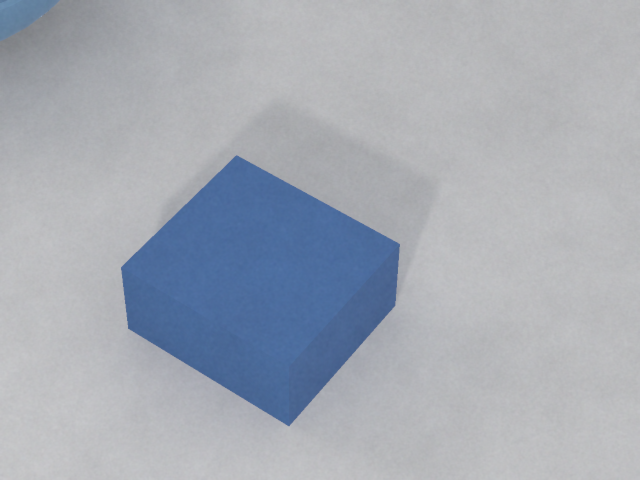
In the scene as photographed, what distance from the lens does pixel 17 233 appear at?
551mm

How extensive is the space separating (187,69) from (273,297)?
13.1 centimetres

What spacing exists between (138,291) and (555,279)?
131mm

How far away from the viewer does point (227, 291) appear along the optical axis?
0.499 meters

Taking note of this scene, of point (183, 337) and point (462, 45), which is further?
point (462, 45)

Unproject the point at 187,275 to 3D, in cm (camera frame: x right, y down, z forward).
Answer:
(-3.8, 1.0, 50.3)

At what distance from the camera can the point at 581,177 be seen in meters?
0.570

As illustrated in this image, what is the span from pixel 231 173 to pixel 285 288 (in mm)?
48

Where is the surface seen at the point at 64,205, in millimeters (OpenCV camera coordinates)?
(-82, -11, 559)

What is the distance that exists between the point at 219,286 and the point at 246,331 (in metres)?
0.018

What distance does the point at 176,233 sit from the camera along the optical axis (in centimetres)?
51.3

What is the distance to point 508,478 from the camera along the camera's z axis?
494mm

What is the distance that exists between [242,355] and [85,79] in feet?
0.483

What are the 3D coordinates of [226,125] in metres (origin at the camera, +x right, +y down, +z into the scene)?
(-0.031, -0.039, 0.583)

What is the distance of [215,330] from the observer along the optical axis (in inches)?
19.48

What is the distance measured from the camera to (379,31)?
0.614 metres

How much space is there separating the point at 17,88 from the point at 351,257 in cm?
15.2

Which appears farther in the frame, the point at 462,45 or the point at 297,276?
the point at 462,45

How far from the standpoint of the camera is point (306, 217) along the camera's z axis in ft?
1.700

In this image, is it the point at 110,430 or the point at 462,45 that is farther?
the point at 462,45

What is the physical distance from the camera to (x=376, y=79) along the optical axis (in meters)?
0.599
